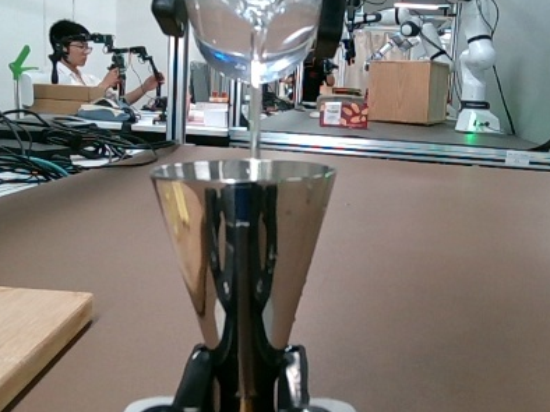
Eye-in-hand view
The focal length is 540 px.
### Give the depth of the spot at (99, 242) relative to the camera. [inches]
It's roughly 21.9 in from the lens.

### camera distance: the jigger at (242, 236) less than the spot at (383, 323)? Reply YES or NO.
YES.

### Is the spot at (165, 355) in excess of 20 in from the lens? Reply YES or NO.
NO.

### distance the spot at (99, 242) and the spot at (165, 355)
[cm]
Estimated: 25.1 cm.

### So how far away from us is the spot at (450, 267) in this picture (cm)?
53.7 cm.

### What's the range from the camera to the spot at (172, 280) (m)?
It's about 0.463 m away.

